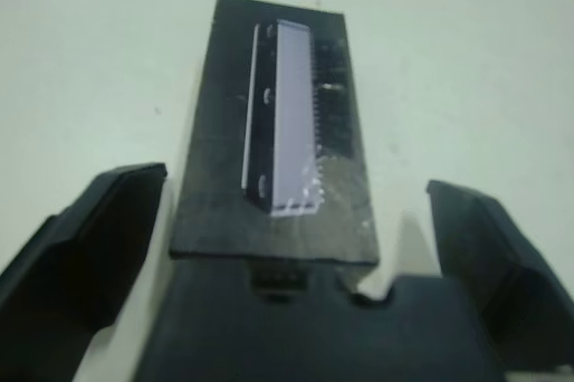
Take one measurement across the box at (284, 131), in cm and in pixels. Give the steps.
True span ~ 5.4 cm
Opposite edges: (193, 126), (361, 137)
Span in pixels = sqrt((361 - 193)**2 + (137 - 126)**2) = 168 px
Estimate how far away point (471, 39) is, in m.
0.192
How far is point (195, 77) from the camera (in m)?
0.144
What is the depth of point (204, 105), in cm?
10.7
